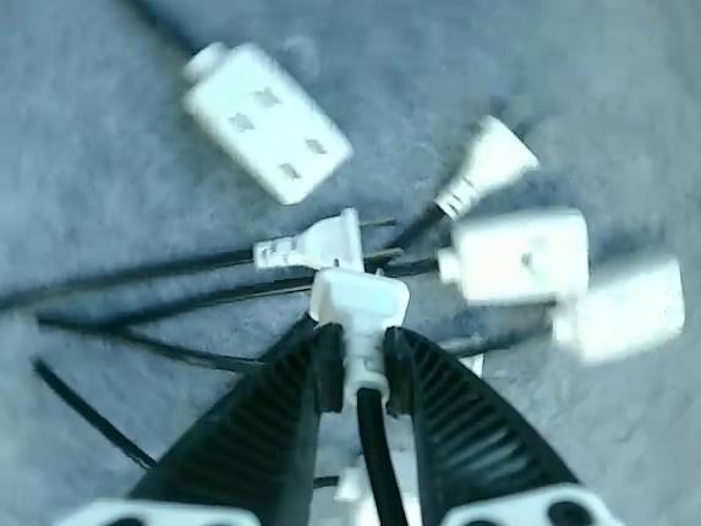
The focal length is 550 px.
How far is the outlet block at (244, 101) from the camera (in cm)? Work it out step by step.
Real size ≈ 5.8 cm
Edge pixels: (196, 53), (323, 180)
Size in pixels = √((323 - 196)² + (180 - 53)²) = 180 px
Depth = focal length · real size / size in pixels = 550 · 5.8 / 180 = 17.7 cm
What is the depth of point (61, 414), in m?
0.195
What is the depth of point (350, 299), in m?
0.133
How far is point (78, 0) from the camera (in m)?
0.178
